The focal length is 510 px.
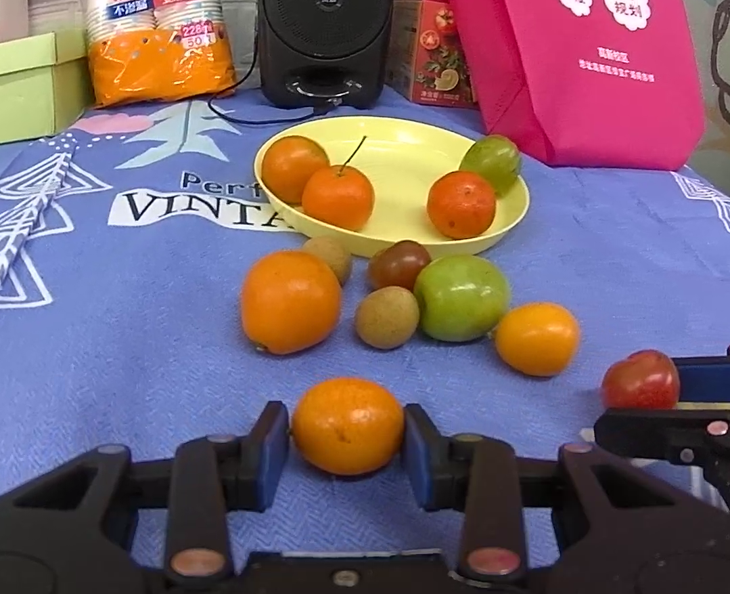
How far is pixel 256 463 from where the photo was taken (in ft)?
0.345

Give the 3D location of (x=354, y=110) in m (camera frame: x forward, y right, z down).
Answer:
(0.471, -0.010, -0.182)

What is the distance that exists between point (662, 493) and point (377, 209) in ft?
0.864

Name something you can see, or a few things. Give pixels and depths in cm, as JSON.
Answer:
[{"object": "yellow-orange tomato", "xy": [536, 338], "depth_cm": 19.7}, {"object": "green tomato", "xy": [462, 297], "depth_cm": 20.8}, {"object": "yellow plate", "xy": [406, 151], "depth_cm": 39.5}, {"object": "dark tomato", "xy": [398, 264], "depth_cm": 23.4}, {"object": "pink bag", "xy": [562, 2], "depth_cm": 40.3}]

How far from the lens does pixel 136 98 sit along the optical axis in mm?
431

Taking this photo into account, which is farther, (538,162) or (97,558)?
(538,162)

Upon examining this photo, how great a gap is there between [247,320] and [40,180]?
0.236 metres

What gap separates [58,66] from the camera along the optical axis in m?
0.348

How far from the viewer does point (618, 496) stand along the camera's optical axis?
8.3 cm

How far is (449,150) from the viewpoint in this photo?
38.9 centimetres

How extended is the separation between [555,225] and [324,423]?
256mm

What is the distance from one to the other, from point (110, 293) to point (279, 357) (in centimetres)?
9.1

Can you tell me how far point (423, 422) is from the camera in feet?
0.425

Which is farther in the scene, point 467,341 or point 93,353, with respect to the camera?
point 467,341

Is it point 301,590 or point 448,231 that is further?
point 448,231

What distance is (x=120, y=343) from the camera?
19.4 centimetres

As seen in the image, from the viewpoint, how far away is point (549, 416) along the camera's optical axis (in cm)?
18.8

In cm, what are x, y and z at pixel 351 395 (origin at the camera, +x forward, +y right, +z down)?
(14.1, -0.4, 2.8)
